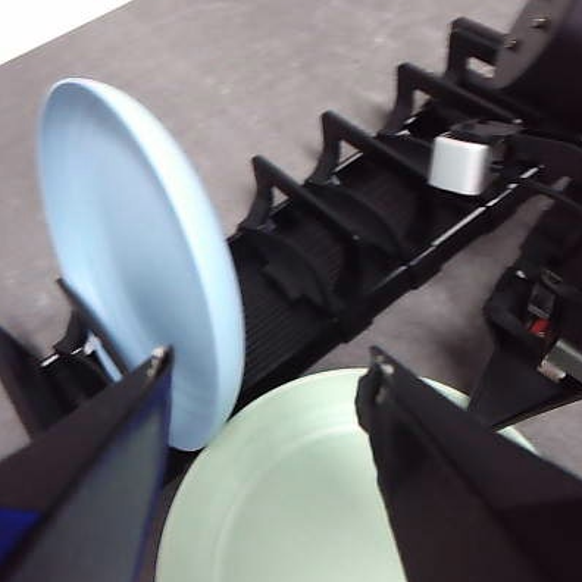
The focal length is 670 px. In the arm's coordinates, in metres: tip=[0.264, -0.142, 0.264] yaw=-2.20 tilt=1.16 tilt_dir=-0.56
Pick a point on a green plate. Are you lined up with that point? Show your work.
Green plate: at (287, 500)
Spot straight below the gripper: below the image
Gap right in the image ≈ -0.037 m
Gap up in the image ≈ 0.095 m
Image right, in the arm's axes = (cos(yaw), sin(yaw)) = (cos(-2.20), sin(-2.20)) = (-0.589, -0.808)
Image up, in the arm's axes = (-sin(yaw), cos(yaw)) = (0.808, -0.589)
Move = gap right · image right + gap up · image up = -0.037 · (-0.589, -0.808) + 0.095 · (0.808, -0.589) = (0.099, -0.026) m
Target = tip + move = (0.264, -0.142) + (0.099, -0.026) = (0.363, -0.168) m
Distance to move = √(0.099² + (-0.026)²) = 0.102 m
Lined up (within 0.02 m)? 0.102 ≥ 0.02, so no
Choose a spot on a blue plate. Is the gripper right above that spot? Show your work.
Blue plate: at (131, 252)
Spot straight below the gripper: below the image
Gap right in the image ≈ -0.112 m
Gap up in the image ≈ 0.212 m
Image right, in the arm's axes = (cos(yaw), sin(yaw)) = (cos(-2.20), sin(-2.20)) = (-0.589, -0.808)
Image up, in the arm's axes = (-sin(yaw), cos(yaw)) = (0.808, -0.589)
Move = gap right · image right + gap up · image up = -0.112 · (-0.589, -0.808) + 0.212 · (0.808, -0.589) = (0.237, -0.034) m
Target = tip + move = (0.264, -0.142) + (0.237, -0.034) = (0.501, -0.176) m
Distance to move = √(0.237² + (-0.034)²) = 0.239 m
Lined up (within 0.02 m)? 0.239 ≥ 0.02, so no
